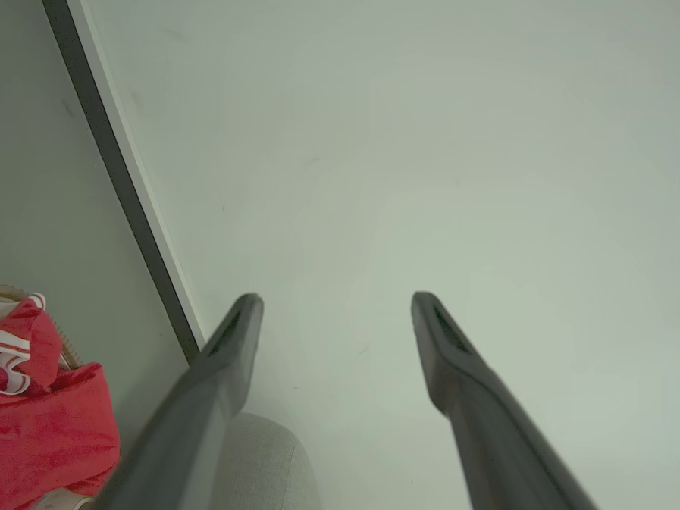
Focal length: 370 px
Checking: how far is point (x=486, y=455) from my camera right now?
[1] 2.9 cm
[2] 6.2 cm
2
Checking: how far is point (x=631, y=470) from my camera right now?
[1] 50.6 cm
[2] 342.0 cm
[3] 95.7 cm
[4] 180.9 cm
3
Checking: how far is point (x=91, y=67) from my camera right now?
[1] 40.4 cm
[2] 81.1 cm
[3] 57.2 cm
3
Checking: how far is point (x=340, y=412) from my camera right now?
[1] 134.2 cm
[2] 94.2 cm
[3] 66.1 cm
2
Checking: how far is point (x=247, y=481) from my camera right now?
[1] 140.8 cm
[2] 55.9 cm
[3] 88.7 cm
2
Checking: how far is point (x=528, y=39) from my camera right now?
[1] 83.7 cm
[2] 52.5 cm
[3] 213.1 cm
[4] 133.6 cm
2
